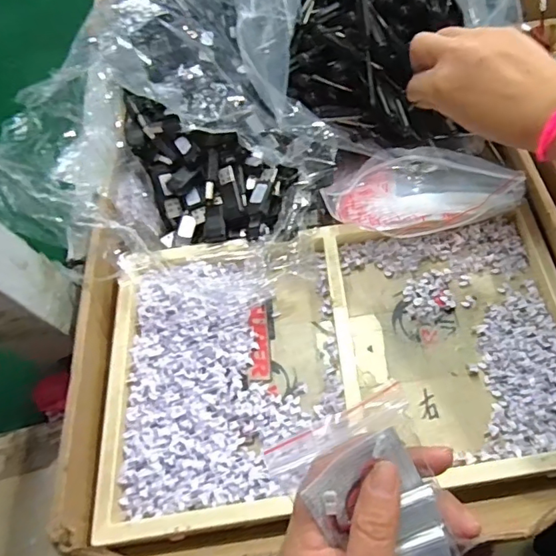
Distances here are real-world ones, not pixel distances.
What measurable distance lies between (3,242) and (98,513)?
170mm

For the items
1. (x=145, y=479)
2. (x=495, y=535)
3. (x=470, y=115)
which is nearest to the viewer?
(x=495, y=535)

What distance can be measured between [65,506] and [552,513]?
0.272 metres

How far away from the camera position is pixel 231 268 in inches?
15.90

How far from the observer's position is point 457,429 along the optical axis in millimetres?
327

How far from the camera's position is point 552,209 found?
0.332 metres

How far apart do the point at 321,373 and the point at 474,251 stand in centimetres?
15.3

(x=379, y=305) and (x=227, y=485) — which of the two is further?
(x=379, y=305)

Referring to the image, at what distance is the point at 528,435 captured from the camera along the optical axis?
0.311 metres

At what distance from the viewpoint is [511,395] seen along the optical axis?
32.5 centimetres

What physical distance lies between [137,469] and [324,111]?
28.2 centimetres

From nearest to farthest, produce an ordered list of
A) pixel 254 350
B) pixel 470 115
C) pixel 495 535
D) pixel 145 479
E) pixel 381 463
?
pixel 381 463
pixel 495 535
pixel 470 115
pixel 145 479
pixel 254 350

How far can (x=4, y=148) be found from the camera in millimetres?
316

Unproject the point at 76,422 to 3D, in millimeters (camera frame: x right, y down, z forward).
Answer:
(-119, 86, 329)

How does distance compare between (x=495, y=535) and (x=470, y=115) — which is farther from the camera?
(x=470, y=115)

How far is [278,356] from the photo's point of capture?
373 millimetres

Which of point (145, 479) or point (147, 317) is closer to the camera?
point (145, 479)

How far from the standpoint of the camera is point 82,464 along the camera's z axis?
328mm

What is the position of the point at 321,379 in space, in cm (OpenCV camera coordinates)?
(3.2, 7.1, 35.7)

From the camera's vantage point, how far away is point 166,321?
38.8 cm

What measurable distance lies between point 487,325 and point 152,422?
9.52 inches

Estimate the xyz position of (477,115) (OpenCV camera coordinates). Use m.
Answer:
(0.130, -0.106, 0.301)

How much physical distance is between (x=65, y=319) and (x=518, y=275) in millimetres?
327
